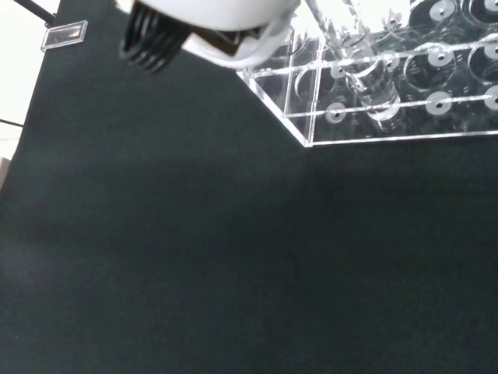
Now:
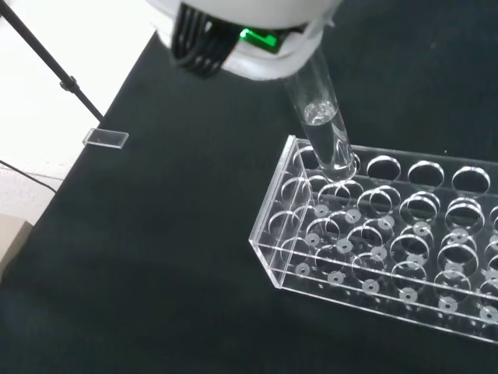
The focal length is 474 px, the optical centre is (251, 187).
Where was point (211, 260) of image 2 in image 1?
[216, 138]
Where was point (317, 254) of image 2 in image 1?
[351, 86]
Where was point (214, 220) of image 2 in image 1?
[209, 88]
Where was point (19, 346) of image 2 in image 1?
[25, 294]
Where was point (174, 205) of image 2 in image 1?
[158, 86]
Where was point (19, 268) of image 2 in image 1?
[6, 209]
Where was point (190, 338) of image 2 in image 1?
[212, 236]
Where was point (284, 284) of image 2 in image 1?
[315, 139]
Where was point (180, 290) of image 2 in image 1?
[187, 183]
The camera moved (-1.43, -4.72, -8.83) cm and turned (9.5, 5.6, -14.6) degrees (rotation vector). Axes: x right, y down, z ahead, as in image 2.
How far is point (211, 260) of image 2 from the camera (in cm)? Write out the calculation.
Same point in image 1: (216, 138)
Lens distortion: small
Without the rotation = (216, 138) rotated by (-9.5, -5.6, 14.6) degrees = (173, 203)
Disparity in y = 203 - 260 = -57 px
Pixels from centre = 203 - 187 = 16 px
Depth = (focal length * move down - pixels from centre * move ahead) / disparity = (474 * (-4.72) - 16 * (-8.83)) / (-57) = (-2237.28 - (-141.28)) / (-57) = -2096 / (-57) = 36.8 cm
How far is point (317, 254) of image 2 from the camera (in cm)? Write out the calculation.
Same point in image 1: (351, 86)
Lens distortion: small
Without the rotation = (351, 86) rotated by (-9.5, -5.6, 14.6) degrees = (314, 188)
Disparity in y = 188 - 254 = -66 px
Pixels from centre = 188 - 187 = 1 px
Depth = (focal length * move down - pixels from centre * move ahead) / disparity = (474 * (-4.72) - 1 * (-8.83)) / (-66) = (-2237.28 - (-8.83)) / (-66) = -2228.45 / (-66) = 33.8 cm
